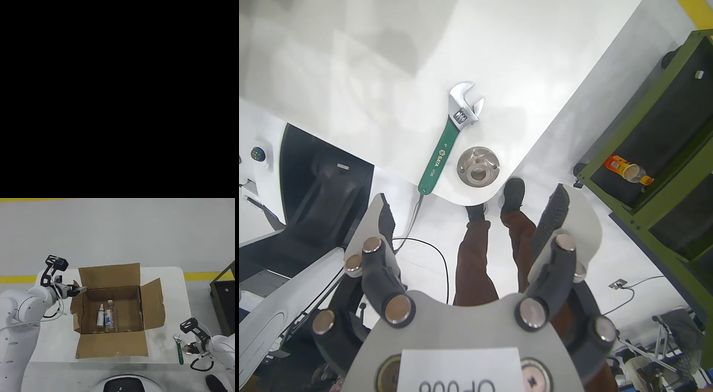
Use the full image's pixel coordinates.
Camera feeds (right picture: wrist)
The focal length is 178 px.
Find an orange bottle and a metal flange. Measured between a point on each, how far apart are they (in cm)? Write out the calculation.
Orange bottle: pixel (623, 169), depth ≈ 64.9 cm
Metal flange: pixel (479, 165), depth ≈ 22.7 cm
Difference in the image plane ≈ 58.2 cm
Depth difference = 64.9 − 22.7 = 42.2 cm
Straight-line distance = √(difference in the image plane² + depth difference²) = √(58.2² + 42.2²) = 71.9 cm
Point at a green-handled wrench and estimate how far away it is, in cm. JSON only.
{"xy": [445, 144], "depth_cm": 22.0}
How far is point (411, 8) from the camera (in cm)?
16.0
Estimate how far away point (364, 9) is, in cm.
15.9
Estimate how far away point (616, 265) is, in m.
1.253
